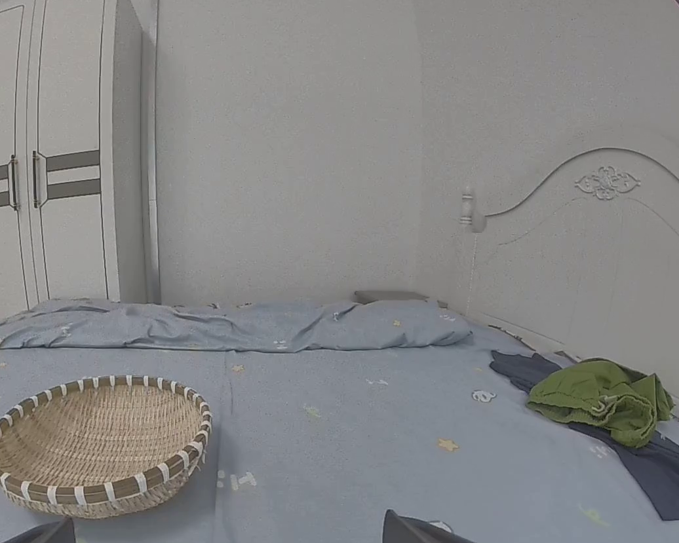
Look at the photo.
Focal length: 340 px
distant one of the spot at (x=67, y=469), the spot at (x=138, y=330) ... the spot at (x=138, y=330)
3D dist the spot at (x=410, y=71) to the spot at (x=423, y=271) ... 1218 mm
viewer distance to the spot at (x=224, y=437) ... 425 mm
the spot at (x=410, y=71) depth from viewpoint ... 2074 mm
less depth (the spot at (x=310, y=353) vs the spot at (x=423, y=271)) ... the spot at (x=310, y=353)
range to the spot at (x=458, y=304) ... 1651 mm
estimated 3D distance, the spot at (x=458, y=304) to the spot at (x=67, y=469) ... 1641 mm
